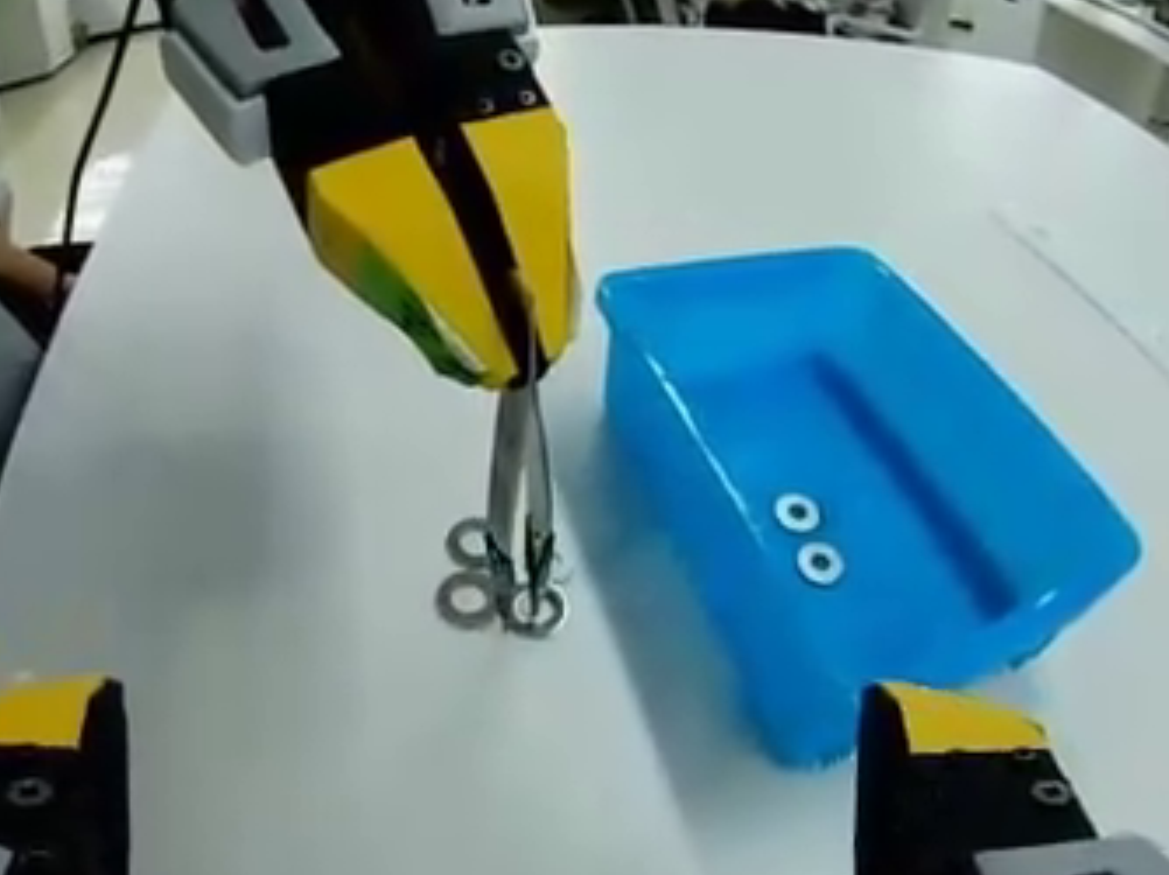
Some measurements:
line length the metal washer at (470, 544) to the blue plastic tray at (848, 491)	13 cm
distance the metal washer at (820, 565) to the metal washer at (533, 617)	9 cm
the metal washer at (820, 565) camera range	21 cm
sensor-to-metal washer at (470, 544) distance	23 cm
